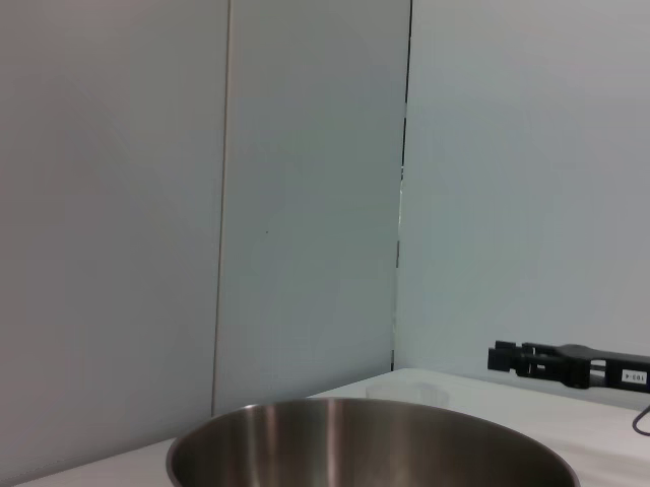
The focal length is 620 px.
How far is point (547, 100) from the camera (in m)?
0.828
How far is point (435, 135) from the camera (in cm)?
92.5
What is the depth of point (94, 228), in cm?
53.7
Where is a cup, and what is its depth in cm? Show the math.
Position in the image: (406, 389)
Edges: (369, 386), (447, 397)
Size in pixels = √((447 - 369)² + (397 - 386)²) = 79 px
Actual size ≈ 9.9 cm
Distance = focal length × actual size / size in pixels = 620 × 9.9 / 79 = 77.7 cm
